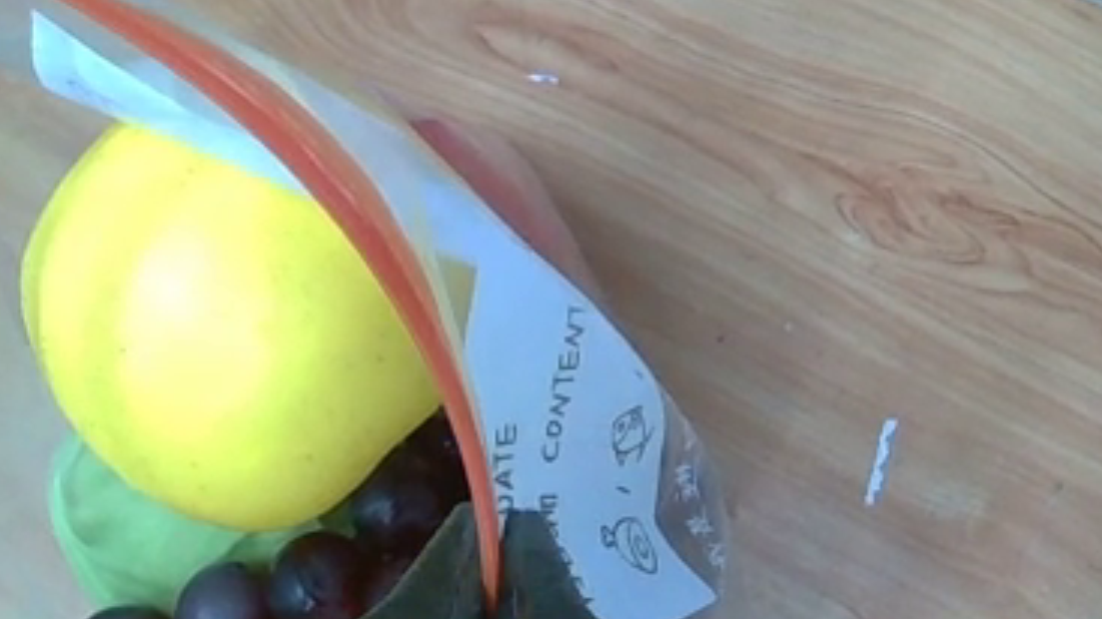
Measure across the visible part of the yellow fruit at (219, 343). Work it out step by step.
True size ≈ 6.6 cm
Endpoints: (64, 182), (356, 485)
Size in the image = √((356 − 64)² + (485 − 182)²) = 421 px
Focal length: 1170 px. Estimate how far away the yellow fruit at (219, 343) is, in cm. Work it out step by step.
Distance from the camera = focal length × true size ÷ size in the image = 1170 × 6.6 ÷ 421 = 18.3 cm
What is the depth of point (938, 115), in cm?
35.1
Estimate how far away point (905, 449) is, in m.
0.343
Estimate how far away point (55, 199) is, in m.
0.187
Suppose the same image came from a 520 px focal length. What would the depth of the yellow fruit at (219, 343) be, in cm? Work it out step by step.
Distance from the camera = focal length × true size ÷ size in the image = 520 × 6.6 ÷ 421 = 8.2 cm
